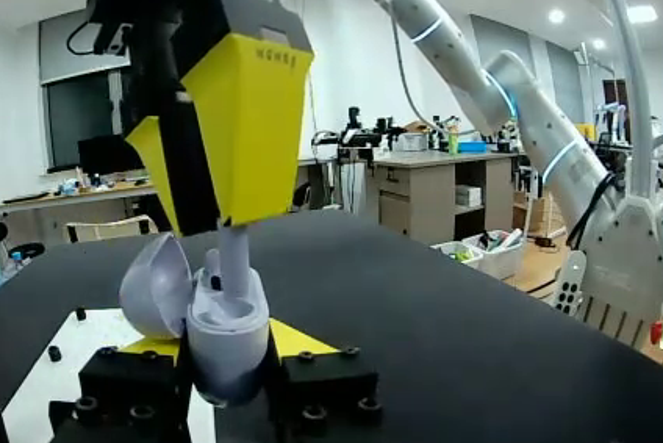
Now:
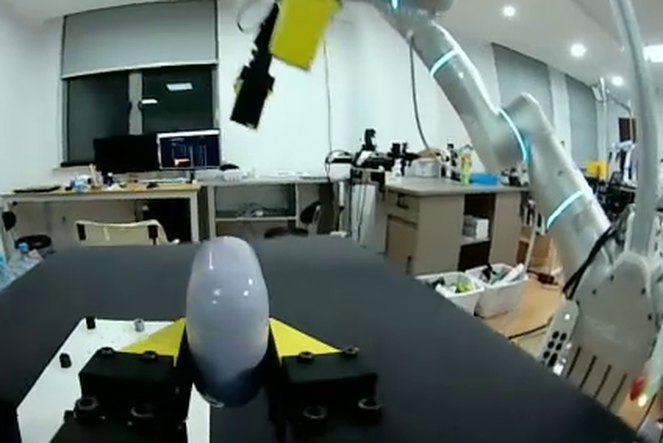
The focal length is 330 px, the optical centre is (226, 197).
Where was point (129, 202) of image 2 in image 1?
[118, 201]
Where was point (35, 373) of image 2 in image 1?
[24, 370]
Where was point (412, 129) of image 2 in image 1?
[399, 101]
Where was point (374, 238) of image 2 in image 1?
[367, 216]
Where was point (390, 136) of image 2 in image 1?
[374, 113]
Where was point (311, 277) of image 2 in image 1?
[308, 250]
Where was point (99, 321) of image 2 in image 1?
[89, 312]
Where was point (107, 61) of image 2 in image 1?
[85, 63]
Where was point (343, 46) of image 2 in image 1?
[318, 22]
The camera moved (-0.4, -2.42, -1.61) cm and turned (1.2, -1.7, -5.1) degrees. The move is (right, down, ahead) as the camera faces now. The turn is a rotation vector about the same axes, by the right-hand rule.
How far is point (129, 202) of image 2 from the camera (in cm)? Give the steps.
In image 1: (118, 201)
Lens distortion: small
Without the rotation = (118, 201) rotated by (-1.2, 1.7, 5.1) degrees = (128, 199)
Shift in y = 199 - 202 = -3 px, too small to triangulate
Depth: about 261.6 cm
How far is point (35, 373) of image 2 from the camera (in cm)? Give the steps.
In image 1: (24, 370)
Lens distortion: too large to triangulate
Depth: about 24.5 cm
